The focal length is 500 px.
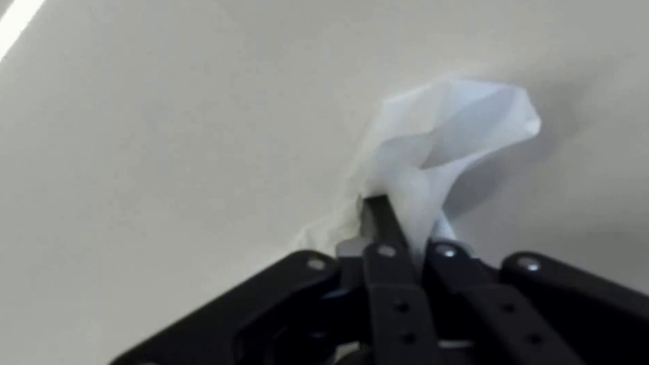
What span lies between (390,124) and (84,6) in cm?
11.1

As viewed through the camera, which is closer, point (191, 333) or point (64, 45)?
point (191, 333)

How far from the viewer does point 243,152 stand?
17.6 centimetres

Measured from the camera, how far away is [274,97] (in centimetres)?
16.8

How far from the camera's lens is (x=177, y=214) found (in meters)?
0.188

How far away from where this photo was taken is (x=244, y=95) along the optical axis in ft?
0.554

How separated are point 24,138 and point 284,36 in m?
0.109

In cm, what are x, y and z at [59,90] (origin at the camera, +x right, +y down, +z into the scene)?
(-9.7, -3.4, 17.8)

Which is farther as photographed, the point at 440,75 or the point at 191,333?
the point at 440,75

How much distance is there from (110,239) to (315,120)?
96mm

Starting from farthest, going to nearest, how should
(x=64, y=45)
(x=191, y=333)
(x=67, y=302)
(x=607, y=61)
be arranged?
1. (x=67, y=302)
2. (x=64, y=45)
3. (x=607, y=61)
4. (x=191, y=333)

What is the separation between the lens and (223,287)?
0.640ft

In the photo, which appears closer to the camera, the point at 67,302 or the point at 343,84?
the point at 343,84

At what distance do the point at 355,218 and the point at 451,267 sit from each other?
51mm

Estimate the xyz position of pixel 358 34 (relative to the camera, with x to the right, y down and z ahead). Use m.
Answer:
(0.010, -0.046, 0.157)

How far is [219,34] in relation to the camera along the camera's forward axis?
0.163 m

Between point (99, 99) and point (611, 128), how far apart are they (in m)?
0.169

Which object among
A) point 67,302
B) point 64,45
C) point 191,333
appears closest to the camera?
point 191,333

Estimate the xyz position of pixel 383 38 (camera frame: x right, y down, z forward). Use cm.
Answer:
(1.8, -4.5, 15.7)

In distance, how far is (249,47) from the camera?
0.163m

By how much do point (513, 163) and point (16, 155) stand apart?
0.181 m

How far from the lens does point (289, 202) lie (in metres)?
0.179

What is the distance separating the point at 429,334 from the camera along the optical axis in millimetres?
91
